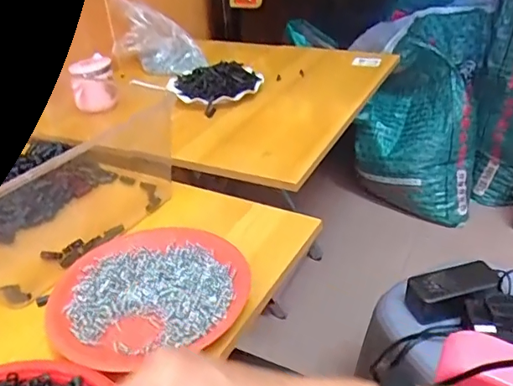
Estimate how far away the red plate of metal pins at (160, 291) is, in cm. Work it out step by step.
Endpoints: (45, 328), (249, 267)
Real span ≈ 21.6 cm
Span in pixels = √((249 − 45)² + (328 − 267)²) = 213 px
Focal length ≈ 490 px
Distance = focal length × real span / span in pixels = 490 × 21.6 / 213 = 49.7 cm
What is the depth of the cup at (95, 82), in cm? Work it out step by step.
Endpoints: (96, 52), (96, 113)
Real span ≈ 11.3 cm
Span in pixels = 113 − 52 = 61 px
Distance = focal length × real span / span in pixels = 490 × 11.3 / 61 = 90.8 cm
